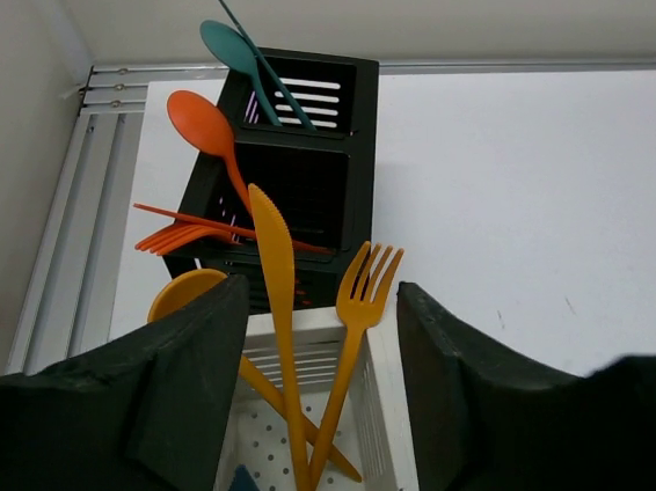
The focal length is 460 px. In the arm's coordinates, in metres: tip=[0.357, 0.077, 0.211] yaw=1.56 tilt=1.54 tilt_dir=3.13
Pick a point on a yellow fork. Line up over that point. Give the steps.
Yellow fork: at (349, 358)
Spot straight below the gripper: (313, 443)
Error right in the picture ≈ 0.015 m
Error up in the picture ≈ 0.008 m
Picture right, in the arm's axes = (cos(yaw), sin(yaw)) = (cos(1.56), sin(1.56)) = (0.011, 1.000)
Picture up, in the arm's axes = (-sin(yaw), cos(yaw)) = (-1.000, 0.011)
Move = error right · picture right + error up · picture up = 0.015 · (0.011, 1.000) + 0.008 · (-1.000, 0.011) = (-0.008, 0.015) m
Target = tip + move = (0.357, 0.077) + (-0.008, 0.015) = (0.349, 0.092) m
Length of the move = √((-0.008)² + 0.015²) = 0.017 m
Lined up before moving (within 0.02 m)? 0.017 < 0.02, so yes
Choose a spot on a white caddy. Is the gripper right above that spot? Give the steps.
White caddy: at (385, 427)
Spot straight below the gripper: (313, 443)
Error right in the picture ≈ 0.029 m
Error up in the picture ≈ -0.025 m, ignoring height (the point only appears above the landing spot because of the viewpoint)
Picture right, in the arm's axes = (cos(yaw), sin(yaw)) = (cos(1.56), sin(1.56)) = (0.011, 1.000)
Picture up, in the arm's axes = (-sin(yaw), cos(yaw)) = (-1.000, 0.011)
Move = error right · picture right + error up · picture up = 0.029 · (0.011, 1.000) + (-0.025) · (-1.000, 0.011) = (0.025, 0.029) m
Target = tip + move = (0.357, 0.077) + (0.025, 0.029) = (0.382, 0.106) m
Length of the move = √(0.025² + 0.029²) = 0.038 m
Lined up (within 0.02 m)? 0.038 ≥ 0.02, so no
